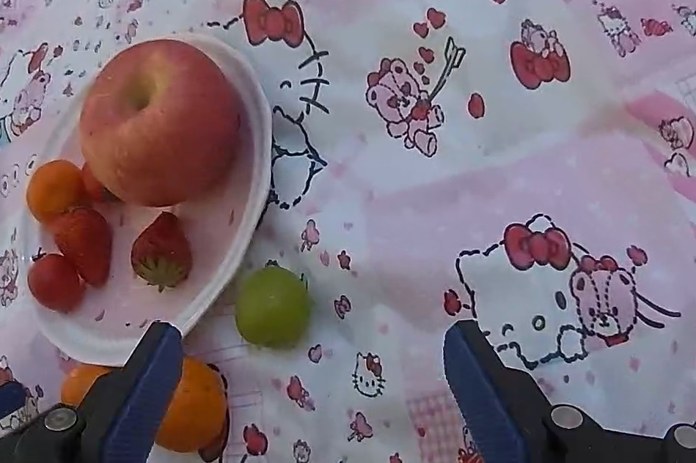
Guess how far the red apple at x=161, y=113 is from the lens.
0.185 m
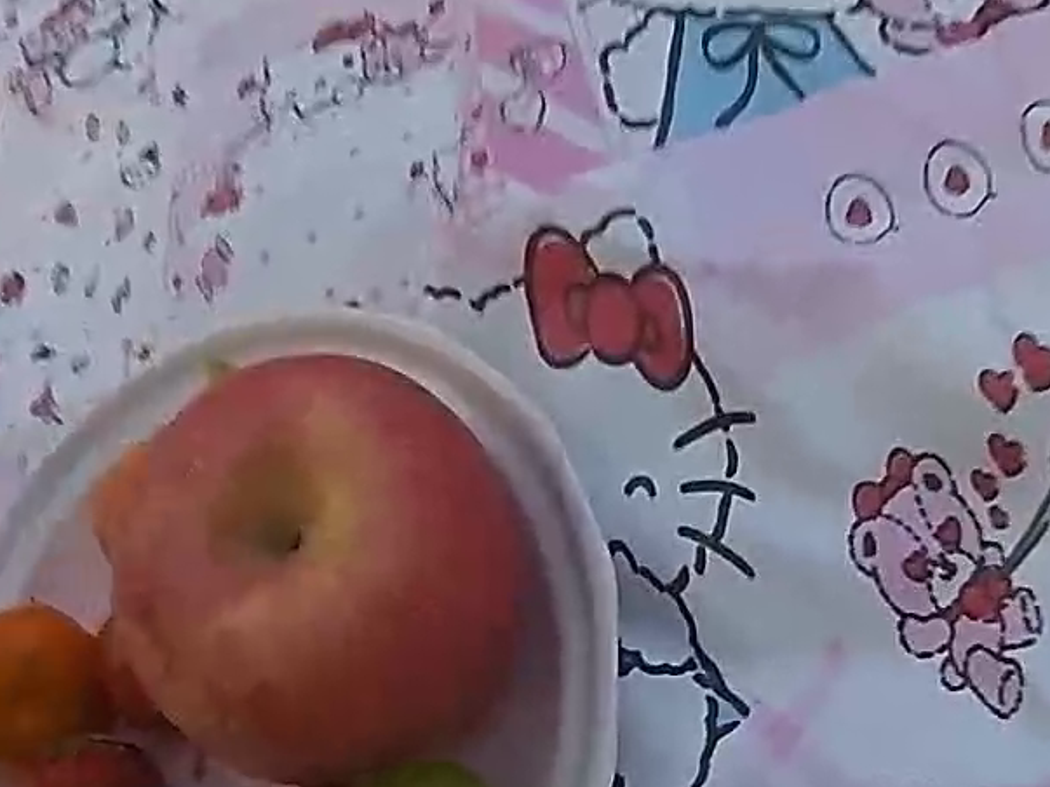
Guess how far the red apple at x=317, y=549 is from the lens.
0.182 m
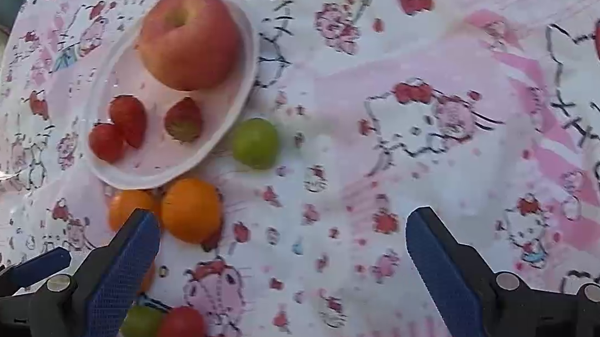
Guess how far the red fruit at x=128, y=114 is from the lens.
0.282 m
